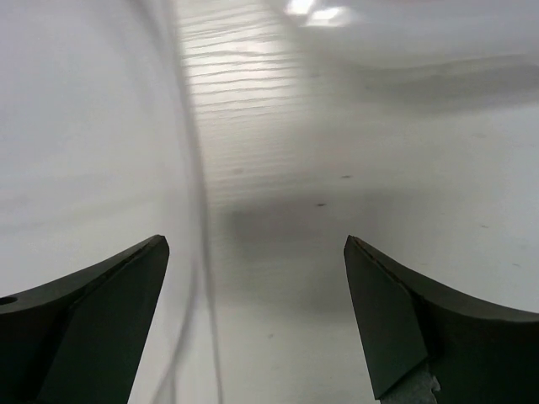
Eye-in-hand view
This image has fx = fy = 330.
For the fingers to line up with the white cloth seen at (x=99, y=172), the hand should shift 4 in to the left.
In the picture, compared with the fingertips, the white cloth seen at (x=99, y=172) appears higher.
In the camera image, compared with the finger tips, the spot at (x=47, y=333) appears lower.
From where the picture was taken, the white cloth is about 8 in away.
